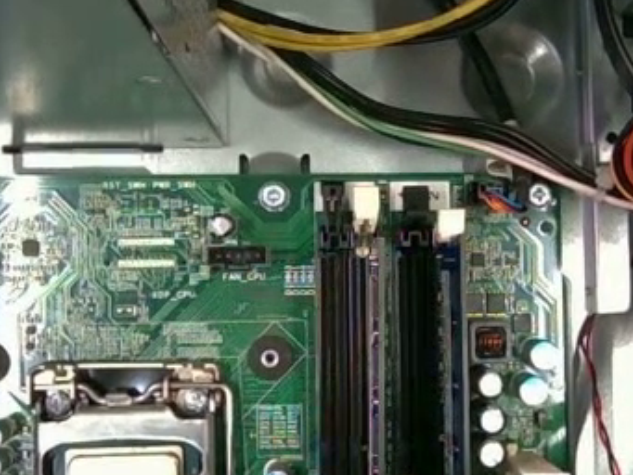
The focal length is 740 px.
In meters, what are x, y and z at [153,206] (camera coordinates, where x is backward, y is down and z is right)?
(-0.200, -0.008, -0.044)

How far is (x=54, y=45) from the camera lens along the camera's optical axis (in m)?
0.11

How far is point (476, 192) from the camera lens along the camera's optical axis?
0.20 m

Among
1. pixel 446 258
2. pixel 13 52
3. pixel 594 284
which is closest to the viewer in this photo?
pixel 13 52

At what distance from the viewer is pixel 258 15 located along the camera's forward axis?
18.6 centimetres

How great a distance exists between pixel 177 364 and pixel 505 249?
0.09m

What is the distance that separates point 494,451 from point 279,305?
0.223 ft

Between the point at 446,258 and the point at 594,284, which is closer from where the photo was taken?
the point at 446,258

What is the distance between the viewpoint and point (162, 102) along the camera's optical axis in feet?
0.50

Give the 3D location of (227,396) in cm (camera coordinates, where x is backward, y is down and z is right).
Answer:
(-19.7, 4.2, -2.4)

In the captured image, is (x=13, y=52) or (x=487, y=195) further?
(x=487, y=195)

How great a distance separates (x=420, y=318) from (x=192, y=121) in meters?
0.07

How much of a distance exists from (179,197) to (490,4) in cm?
9.4

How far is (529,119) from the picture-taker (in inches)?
8.36

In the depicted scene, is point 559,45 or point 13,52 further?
point 559,45

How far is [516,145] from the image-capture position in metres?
0.20

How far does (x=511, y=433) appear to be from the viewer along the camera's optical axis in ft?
0.63

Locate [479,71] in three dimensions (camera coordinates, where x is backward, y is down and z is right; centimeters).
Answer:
(-21.1, -4.8, 4.7)

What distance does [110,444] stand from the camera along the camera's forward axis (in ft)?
0.63

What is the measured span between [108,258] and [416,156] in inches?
3.51

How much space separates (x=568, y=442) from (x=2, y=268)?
16.2cm

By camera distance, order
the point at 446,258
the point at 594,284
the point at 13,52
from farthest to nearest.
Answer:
the point at 594,284, the point at 446,258, the point at 13,52

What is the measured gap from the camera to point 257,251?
0.654 ft
